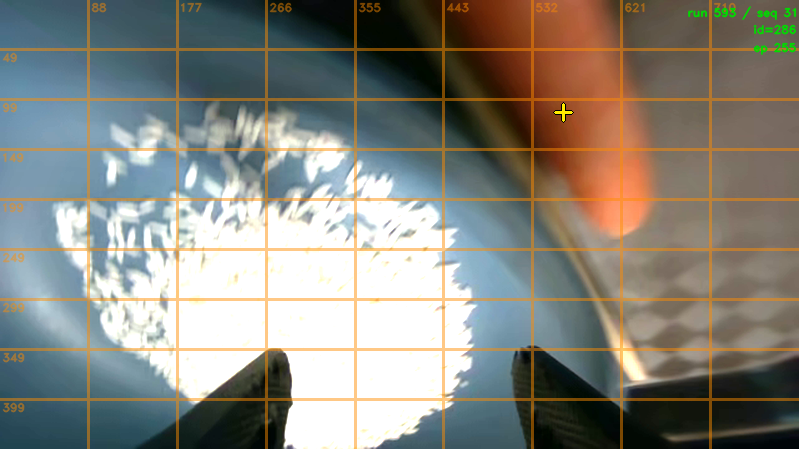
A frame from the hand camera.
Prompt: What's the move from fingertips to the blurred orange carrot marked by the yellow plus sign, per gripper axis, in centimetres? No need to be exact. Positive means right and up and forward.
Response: (4, 5, 3)

